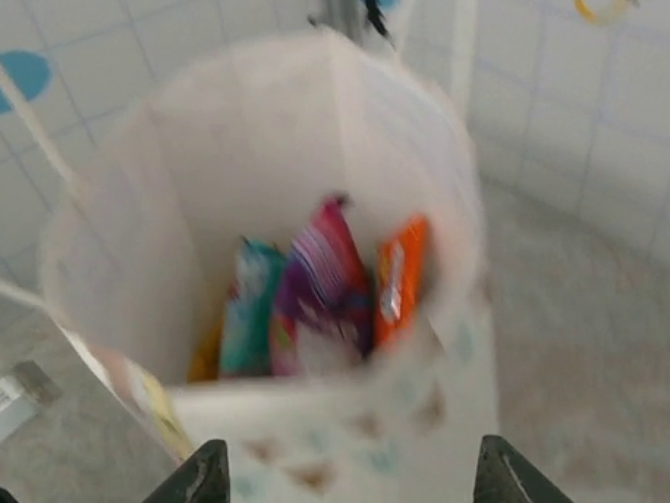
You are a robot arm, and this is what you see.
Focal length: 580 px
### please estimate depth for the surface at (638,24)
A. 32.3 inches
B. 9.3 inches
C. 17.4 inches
C.

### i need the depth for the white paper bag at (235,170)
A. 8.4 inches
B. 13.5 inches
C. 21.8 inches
B.

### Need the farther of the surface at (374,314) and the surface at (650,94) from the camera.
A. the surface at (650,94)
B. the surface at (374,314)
A.

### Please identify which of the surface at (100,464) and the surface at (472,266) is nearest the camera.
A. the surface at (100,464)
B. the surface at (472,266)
B.

